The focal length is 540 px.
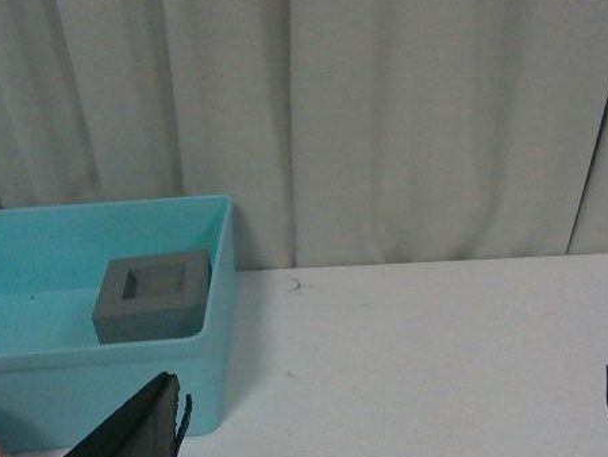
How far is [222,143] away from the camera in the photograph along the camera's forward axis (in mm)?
543

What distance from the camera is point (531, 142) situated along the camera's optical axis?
0.54 m

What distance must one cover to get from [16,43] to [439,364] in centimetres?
47.2

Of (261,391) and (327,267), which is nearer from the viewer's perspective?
(261,391)

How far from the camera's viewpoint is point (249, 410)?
441 mm

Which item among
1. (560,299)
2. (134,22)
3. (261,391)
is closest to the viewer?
(261,391)

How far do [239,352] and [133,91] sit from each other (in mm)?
264

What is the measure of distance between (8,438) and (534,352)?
1.457ft

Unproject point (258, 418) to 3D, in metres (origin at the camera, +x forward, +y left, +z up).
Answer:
(0.433, 0.037, -0.155)

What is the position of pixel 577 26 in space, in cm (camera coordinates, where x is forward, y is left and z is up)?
(47.9, -24.7, 18.2)

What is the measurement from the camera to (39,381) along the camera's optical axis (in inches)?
14.68

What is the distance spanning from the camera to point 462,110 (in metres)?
0.53

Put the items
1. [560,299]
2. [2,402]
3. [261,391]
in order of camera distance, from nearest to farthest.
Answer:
[2,402] → [261,391] → [560,299]

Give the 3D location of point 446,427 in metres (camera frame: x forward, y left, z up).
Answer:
(0.413, -0.113, -0.158)

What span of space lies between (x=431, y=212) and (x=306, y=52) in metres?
0.23

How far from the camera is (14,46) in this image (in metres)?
0.49

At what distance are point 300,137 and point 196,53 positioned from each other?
121 mm

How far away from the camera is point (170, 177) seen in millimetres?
574

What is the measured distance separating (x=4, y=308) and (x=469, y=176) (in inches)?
20.29

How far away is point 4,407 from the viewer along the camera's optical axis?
385mm

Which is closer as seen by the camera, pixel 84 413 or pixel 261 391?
pixel 84 413

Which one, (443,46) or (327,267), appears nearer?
(443,46)

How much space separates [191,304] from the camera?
42.9 cm
